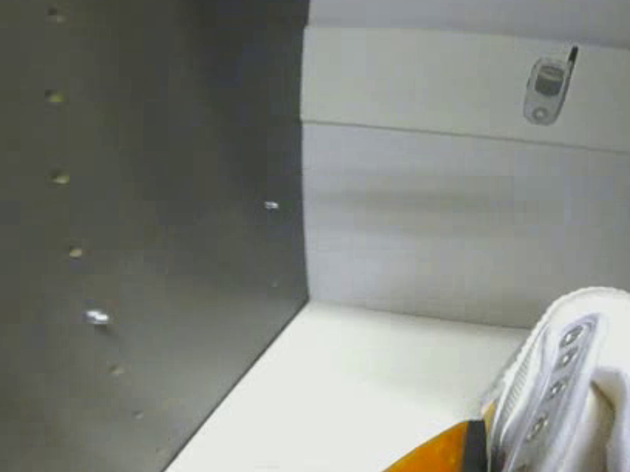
For pixel column 383, row 337 versus pixel column 94, row 335, the deeper object is pixel column 383, row 337.
Pixel column 348, row 406 and pixel column 363, row 428 are 2.1 cm apart.
The image puts pixel column 348, row 406 at a depth of 26.7 cm.
Between pixel column 274, row 392 and pixel column 159, row 270, the one more in the foreground is pixel column 159, row 270.
Pixel column 232, row 147 lies at roughly 27.2 cm from the camera.
